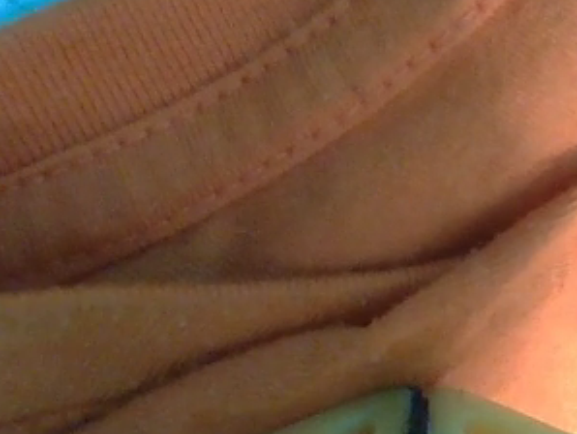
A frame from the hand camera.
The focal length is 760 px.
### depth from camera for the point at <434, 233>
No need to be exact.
Close to 8 cm.

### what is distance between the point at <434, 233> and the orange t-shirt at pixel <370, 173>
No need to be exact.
~1 cm

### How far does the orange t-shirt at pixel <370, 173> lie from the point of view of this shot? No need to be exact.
Around 7 cm.

